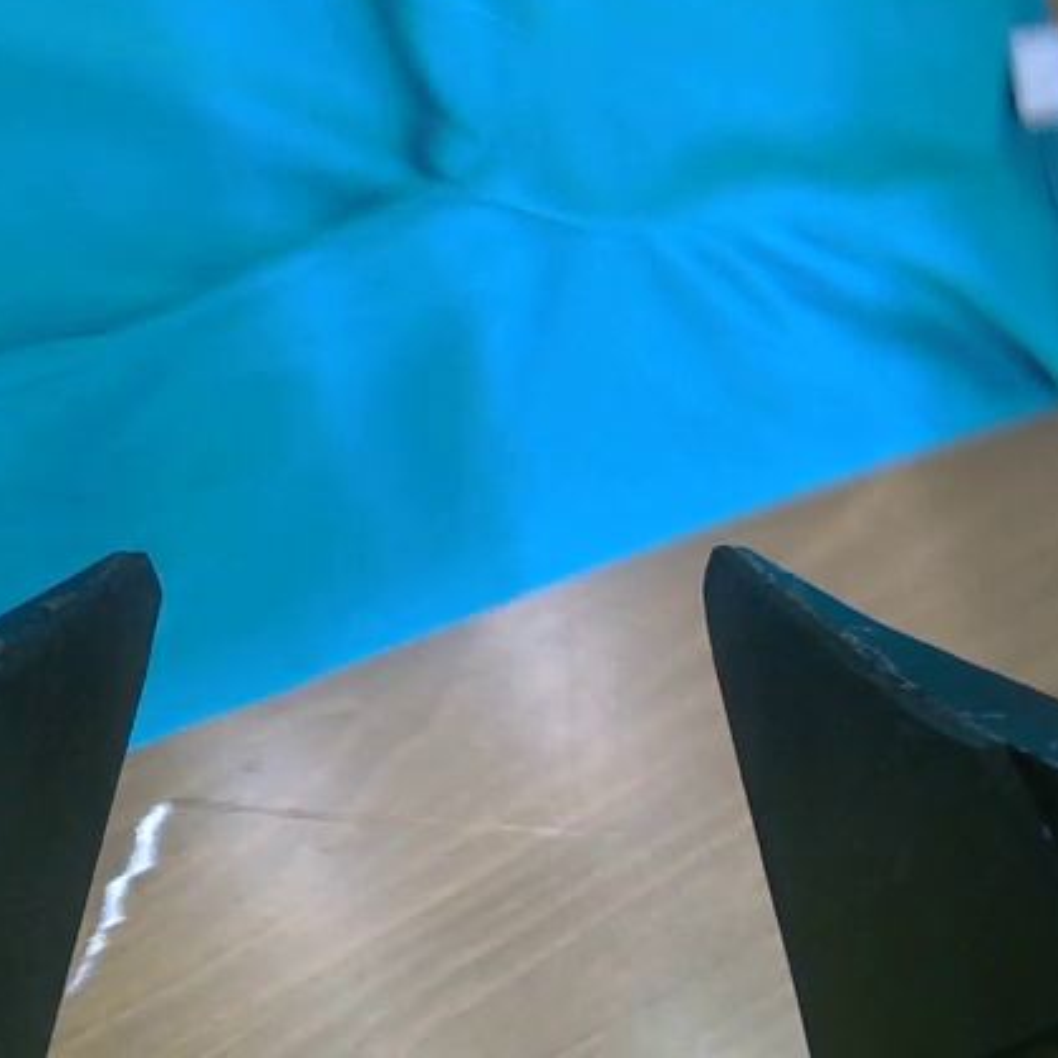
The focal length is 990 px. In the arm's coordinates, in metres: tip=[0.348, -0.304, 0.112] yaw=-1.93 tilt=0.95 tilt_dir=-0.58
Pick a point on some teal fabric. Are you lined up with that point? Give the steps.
Teal fabric: pixel (382, 238)
Spot straight below the gripper: (313, 535)
Gap right in the picture ≈ 0.016 m
Gap up in the picture ≈ 0.071 m
Picture right, in the arm's axes = (cos(yaw), sin(yaw)) = (cos(-1.93), sin(-1.93)) = (-0.352, -0.936)
Picture up, in the arm's axes = (-sin(yaw), cos(yaw)) = (0.936, -0.352)
Move = gap right × picture right + gap up × picture up = 0.016 × (-0.352, -0.936) + 0.071 × (0.936, -0.352) = (0.061, -0.040) m
Goal = tip + move = (0.348, -0.304) + (0.061, -0.040) = (0.409, -0.344) m
Length of the move = √(0.061² + (-0.040)²) = 0.073 m
Lined up (within 0.02 m)? 0.073 ≥ 0.02, so no
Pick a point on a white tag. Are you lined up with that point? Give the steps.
White tag: pixel (1044, 54)
Spot straight below the gripper: (313, 535)
Gap right in the picture ≈ 0.220 m
Gap up in the picture ≈ 0.139 m
Picture right, in the arm's axes = (cos(yaw), sin(yaw)) = (cos(-1.93), sin(-1.93)) = (-0.352, -0.936)
Picture up, in the arm's axes = (-sin(yaw), cos(yaw)) = (0.936, -0.352)
Move = gap right × picture right + gap up × picture up = 0.220 × (-0.352, -0.936) + 0.139 × (0.936, -0.352) = (0.053, -0.255) m
Goal = tip + move = (0.348, -0.304) + (0.053, -0.255) = (0.401, -0.559) m
Length of the move = √(0.053² + (-0.255)²) = 0.260 m
Lined up (within 0.02 m)? 0.260 ≥ 0.02, so no
